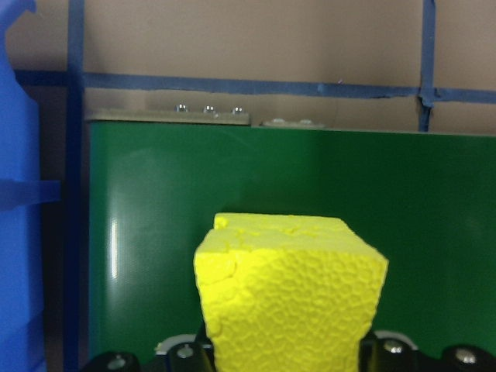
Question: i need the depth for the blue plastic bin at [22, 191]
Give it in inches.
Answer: 7.5

